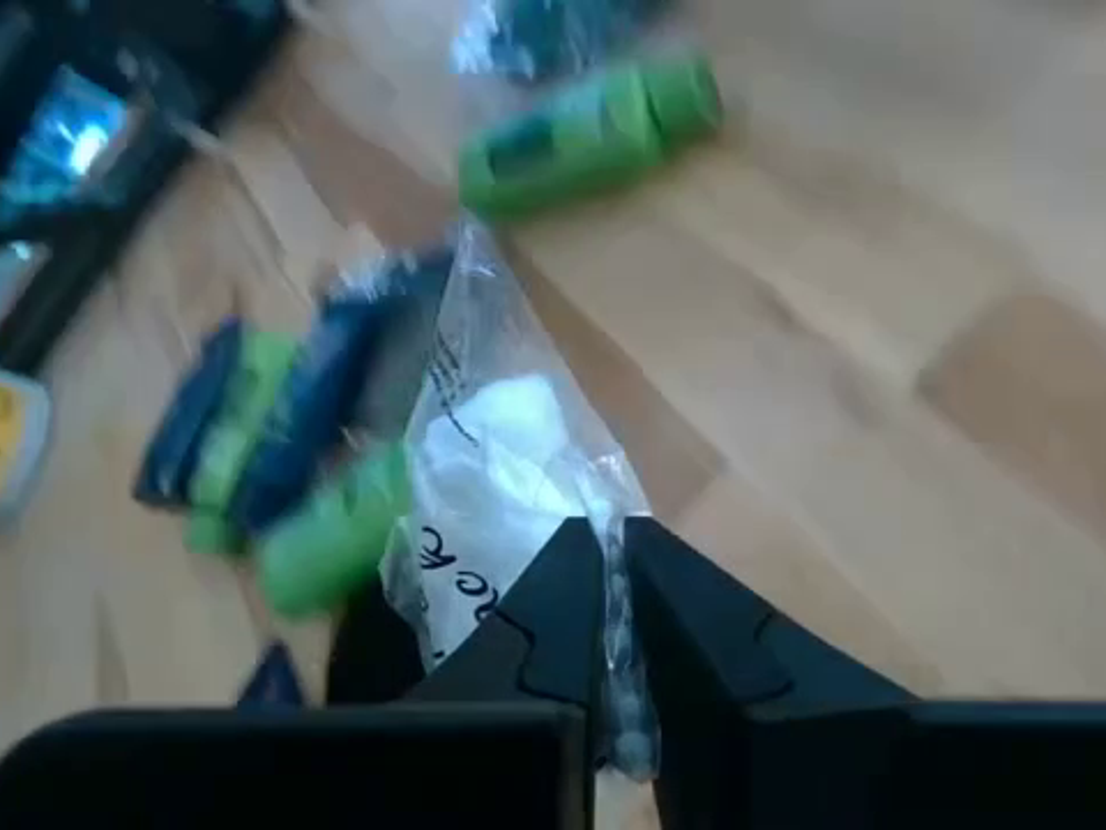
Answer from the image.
the green Pert bottle at (611, 127) longest visible dimension - 3.9 inches
the green Pert bottle at (611, 127) real width - 1.4 inches
